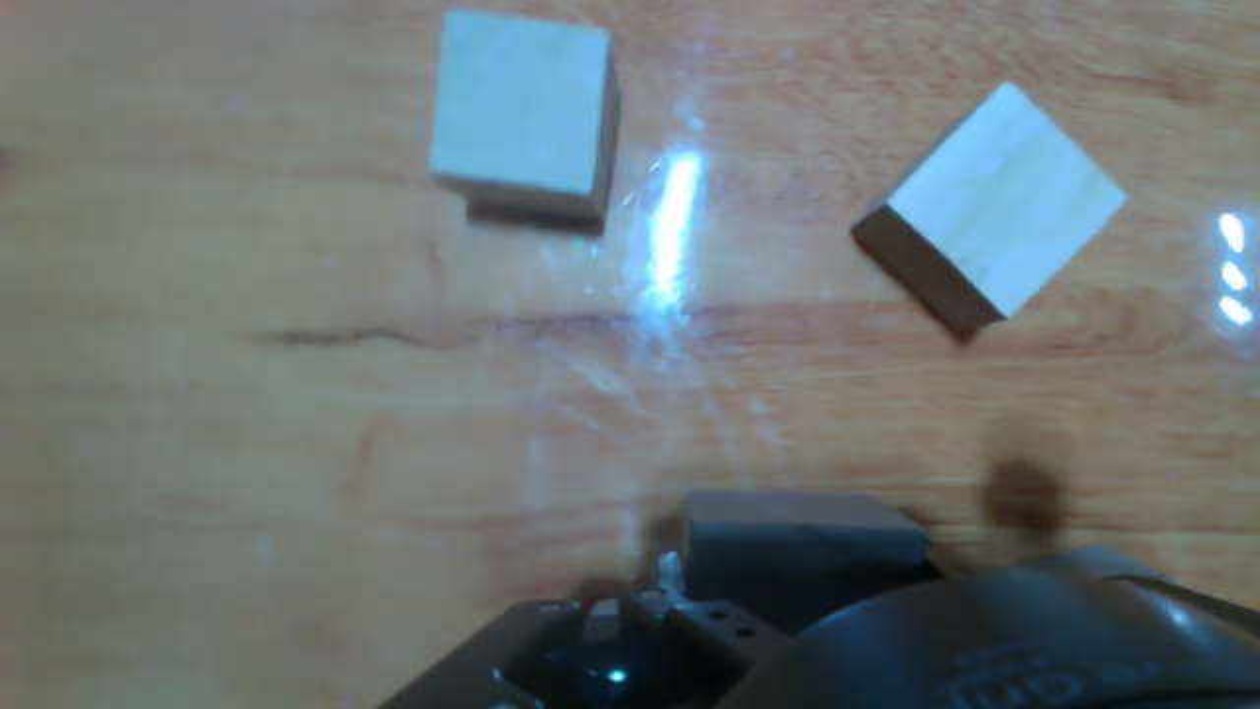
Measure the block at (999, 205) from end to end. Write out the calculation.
True span ≈ 6.5 cm
Edges: (913, 292), (1068, 137)
Span in the image = √((1068 − 913)² + (292 − 137)²) = 219 px
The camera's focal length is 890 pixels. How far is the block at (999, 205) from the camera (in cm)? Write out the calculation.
Depth = focal length × true span / span in the image = 890 × 6.5 / 219 = 26.4 cm
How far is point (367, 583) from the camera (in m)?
0.31
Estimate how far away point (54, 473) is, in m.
0.31
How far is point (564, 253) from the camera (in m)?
0.31
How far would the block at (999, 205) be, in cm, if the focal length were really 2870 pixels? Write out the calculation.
Depth = focal length × true span / span in the image = 2870 × 6.5 / 219 = 85.2 cm
